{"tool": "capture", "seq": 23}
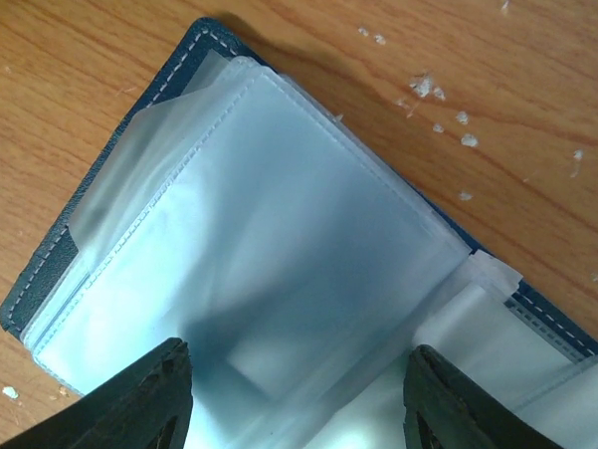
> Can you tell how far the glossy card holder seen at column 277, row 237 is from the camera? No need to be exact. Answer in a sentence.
Judging by eye, the glossy card holder seen at column 277, row 237 is 9 cm from the camera.
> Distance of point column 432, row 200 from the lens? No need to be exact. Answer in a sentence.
Relative to the camera, point column 432, row 200 sits at a depth of 9 cm.
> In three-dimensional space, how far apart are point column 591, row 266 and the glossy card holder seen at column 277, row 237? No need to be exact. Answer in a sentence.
The distance from point column 591, row 266 to the glossy card holder seen at column 277, row 237 is 7 cm.
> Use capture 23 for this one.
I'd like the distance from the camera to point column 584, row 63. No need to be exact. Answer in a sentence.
Judging by eye, point column 584, row 63 is 9 cm from the camera.
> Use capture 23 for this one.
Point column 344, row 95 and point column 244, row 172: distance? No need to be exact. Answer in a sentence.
The 3D distance between point column 344, row 95 and point column 244, row 172 comes to 3 cm.
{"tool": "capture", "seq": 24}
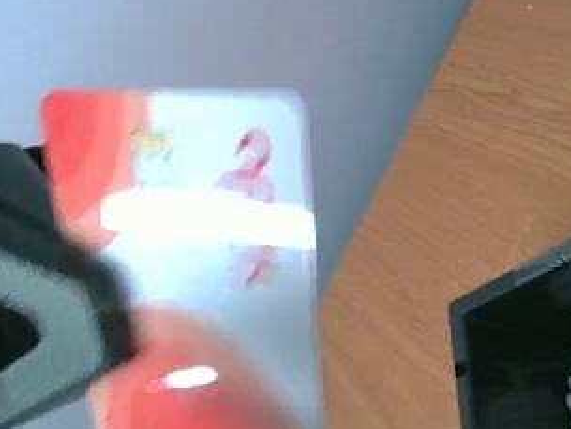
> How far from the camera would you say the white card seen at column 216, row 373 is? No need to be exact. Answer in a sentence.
The distance between the camera and the white card seen at column 216, row 373 comes out to 10 cm.
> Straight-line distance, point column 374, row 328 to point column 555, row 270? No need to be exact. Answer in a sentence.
The estimated distance from point column 555, row 270 to point column 374, row 328 is 24 cm.
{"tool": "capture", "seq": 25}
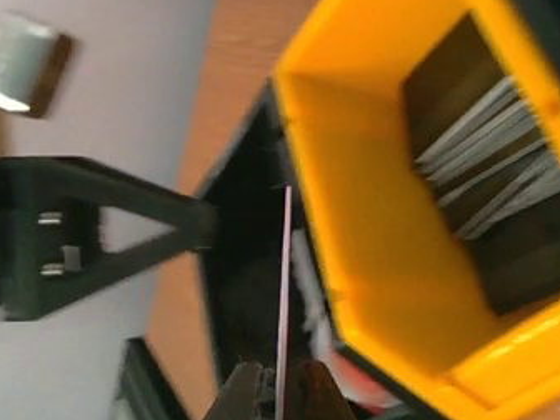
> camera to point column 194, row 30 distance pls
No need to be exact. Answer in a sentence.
The camera depth at point column 194, row 30 is 68 cm.
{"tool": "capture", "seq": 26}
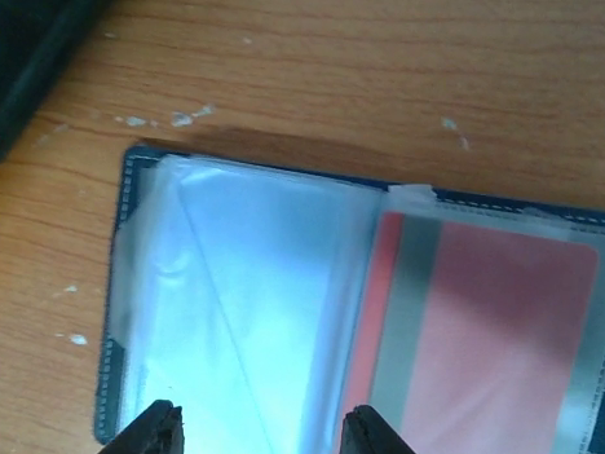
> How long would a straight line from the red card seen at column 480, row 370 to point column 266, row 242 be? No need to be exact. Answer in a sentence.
Measured point to point, the red card seen at column 480, row 370 and point column 266, row 242 are 7 cm apart.
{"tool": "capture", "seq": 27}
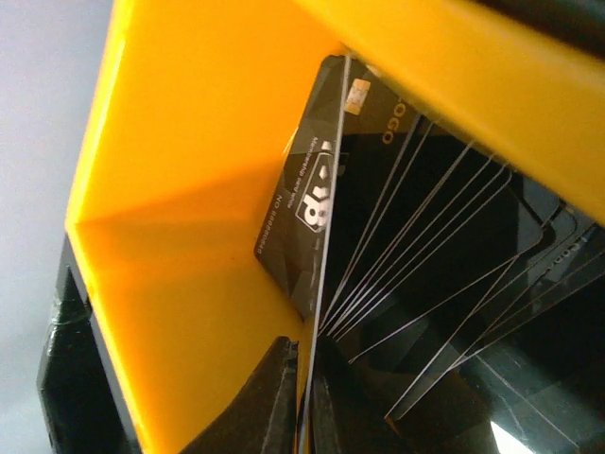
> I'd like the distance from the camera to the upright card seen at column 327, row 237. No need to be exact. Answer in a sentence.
From where the picture was taken, the upright card seen at column 327, row 237 is about 13 cm away.
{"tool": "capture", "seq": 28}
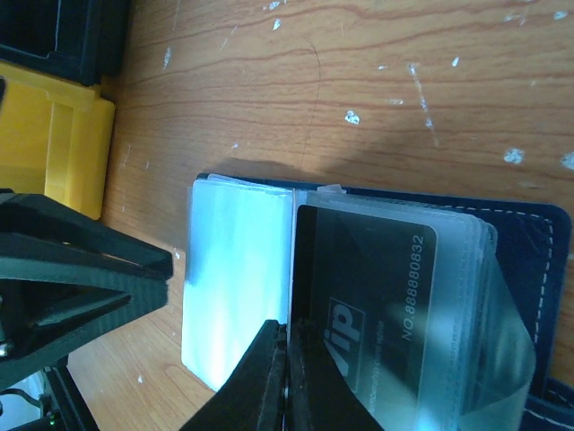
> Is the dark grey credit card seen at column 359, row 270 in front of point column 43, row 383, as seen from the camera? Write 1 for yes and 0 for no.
1
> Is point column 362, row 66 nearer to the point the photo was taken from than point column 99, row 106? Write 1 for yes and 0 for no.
1
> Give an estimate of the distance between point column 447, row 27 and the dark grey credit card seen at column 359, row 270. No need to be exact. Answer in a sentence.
The direct distance between point column 447, row 27 and the dark grey credit card seen at column 359, row 270 works out to 7 cm.
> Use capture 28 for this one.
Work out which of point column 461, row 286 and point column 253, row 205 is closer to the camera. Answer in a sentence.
Comparing how far point column 461, row 286 and point column 253, row 205 are from the camera, the nearer is point column 461, row 286.
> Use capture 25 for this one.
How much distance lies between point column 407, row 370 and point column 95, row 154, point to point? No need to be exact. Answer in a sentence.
The distance of point column 407, row 370 from point column 95, row 154 is about 51 cm.
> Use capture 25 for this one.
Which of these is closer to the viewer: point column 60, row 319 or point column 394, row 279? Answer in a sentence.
Of the two, point column 60, row 319 and point column 394, row 279, the one nearest the camera is point column 394, row 279.
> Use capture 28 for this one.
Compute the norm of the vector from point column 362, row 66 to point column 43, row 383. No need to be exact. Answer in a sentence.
The real-world distance between point column 362, row 66 and point column 43, row 383 is approximately 54 cm.
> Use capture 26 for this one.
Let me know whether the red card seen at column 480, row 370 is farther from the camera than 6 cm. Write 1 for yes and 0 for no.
1
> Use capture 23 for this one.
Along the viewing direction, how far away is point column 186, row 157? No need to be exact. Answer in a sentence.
From the lens, point column 186, row 157 is about 9 cm away.
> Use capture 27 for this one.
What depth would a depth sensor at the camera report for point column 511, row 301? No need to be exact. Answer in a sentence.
Looking through the camera, point column 511, row 301 is about 9 cm away.
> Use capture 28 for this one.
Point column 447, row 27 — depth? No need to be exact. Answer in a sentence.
In camera coordinates, point column 447, row 27 has a depth of 10 cm.
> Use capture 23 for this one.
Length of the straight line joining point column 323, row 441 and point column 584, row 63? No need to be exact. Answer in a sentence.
Going straight from point column 323, row 441 to point column 584, row 63 covers 11 cm.
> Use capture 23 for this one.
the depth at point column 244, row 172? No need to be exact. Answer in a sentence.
The camera is separated from point column 244, row 172 by 9 cm.
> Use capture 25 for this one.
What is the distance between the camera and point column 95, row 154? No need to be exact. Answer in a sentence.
The camera sees point column 95, row 154 at a depth of 68 cm.
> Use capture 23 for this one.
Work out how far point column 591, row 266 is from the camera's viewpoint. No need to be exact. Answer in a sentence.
The distance between the lens and point column 591, row 266 is 9 cm.
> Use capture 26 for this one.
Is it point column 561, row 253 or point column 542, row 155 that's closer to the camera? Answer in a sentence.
When point column 561, row 253 and point column 542, row 155 are compared by distance to the camera, the closer is point column 561, row 253.
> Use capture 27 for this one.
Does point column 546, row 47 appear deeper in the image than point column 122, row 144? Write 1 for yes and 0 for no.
0
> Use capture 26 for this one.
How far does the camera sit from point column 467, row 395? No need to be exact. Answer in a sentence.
Relative to the camera, point column 467, row 395 sits at a depth of 13 cm.
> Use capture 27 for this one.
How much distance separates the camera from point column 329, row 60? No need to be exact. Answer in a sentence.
Judging by eye, point column 329, row 60 is 13 cm from the camera.
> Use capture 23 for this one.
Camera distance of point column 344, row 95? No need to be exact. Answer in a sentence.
Looking through the camera, point column 344, row 95 is about 9 cm away.
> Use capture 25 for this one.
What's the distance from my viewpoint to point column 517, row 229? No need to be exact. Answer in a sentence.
Point column 517, row 229 lies at roughly 27 cm from the camera.
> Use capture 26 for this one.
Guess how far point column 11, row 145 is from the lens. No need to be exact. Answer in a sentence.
The range from the camera to point column 11, row 145 is 14 cm.
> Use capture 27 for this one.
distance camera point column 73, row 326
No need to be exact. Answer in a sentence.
In camera coordinates, point column 73, row 326 has a depth of 17 cm.
